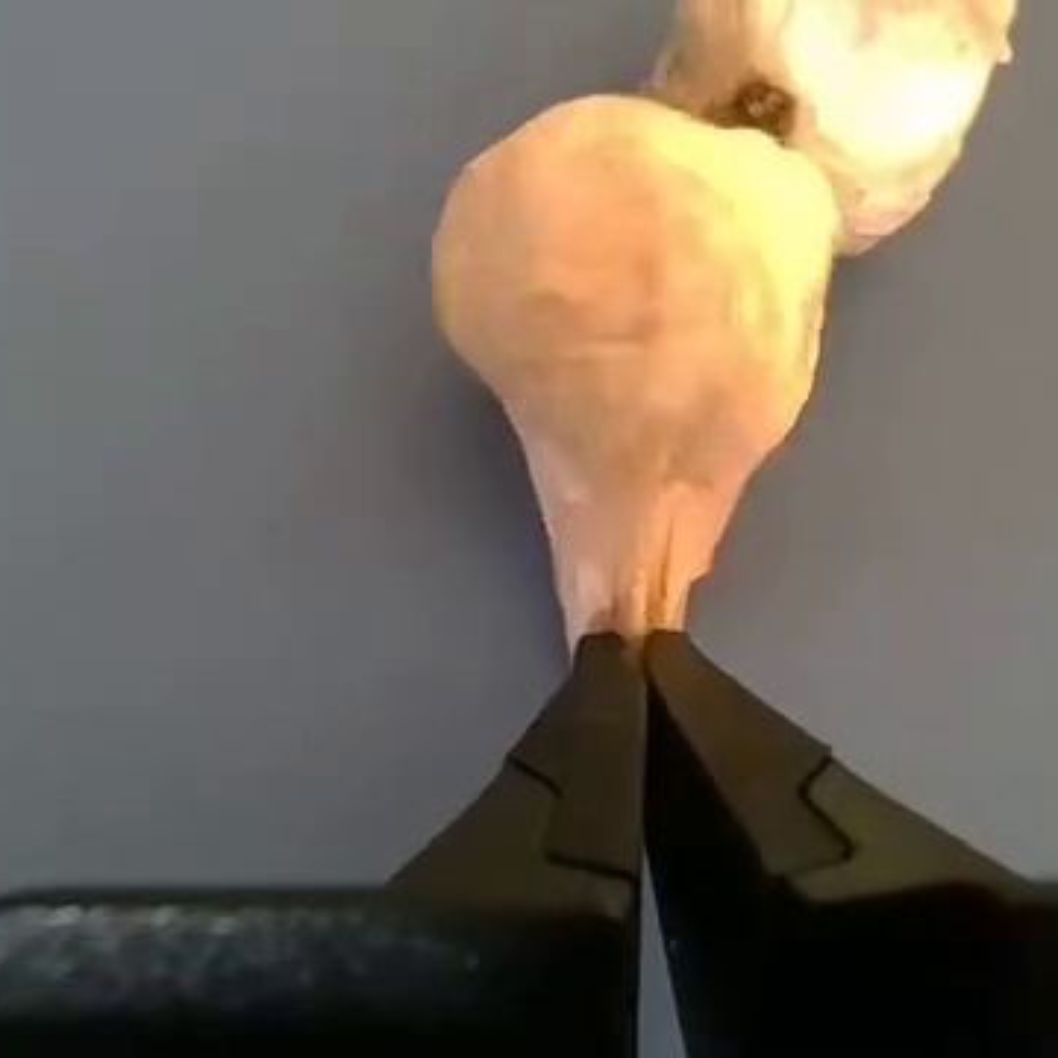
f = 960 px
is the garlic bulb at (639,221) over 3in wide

No.

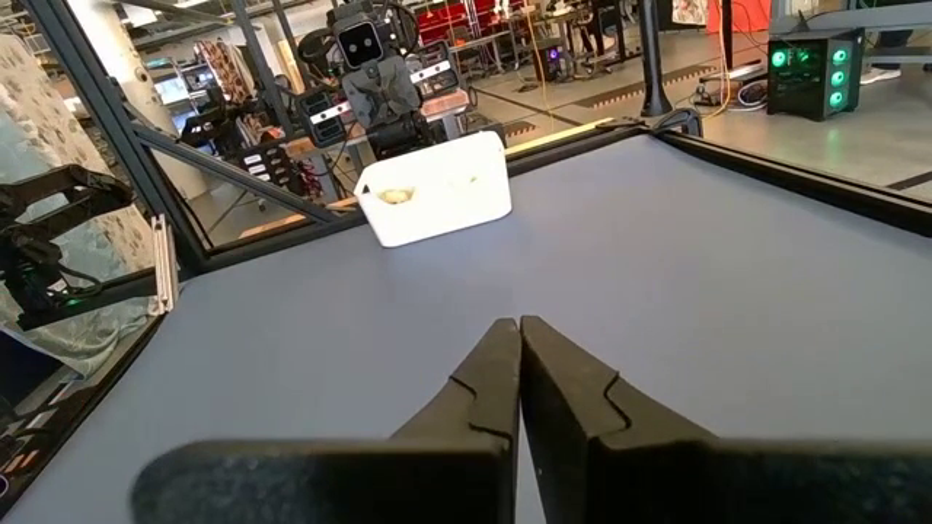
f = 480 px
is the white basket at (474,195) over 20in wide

No.

